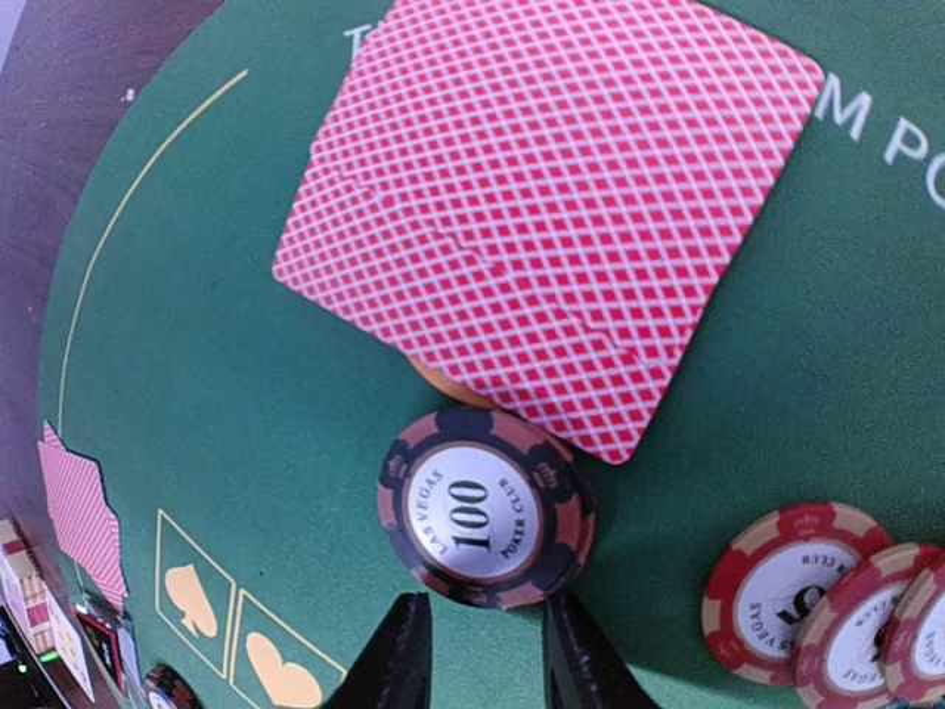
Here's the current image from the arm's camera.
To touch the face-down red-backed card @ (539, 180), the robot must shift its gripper one centimetre right, eight centimetres up and three centimetres forward.
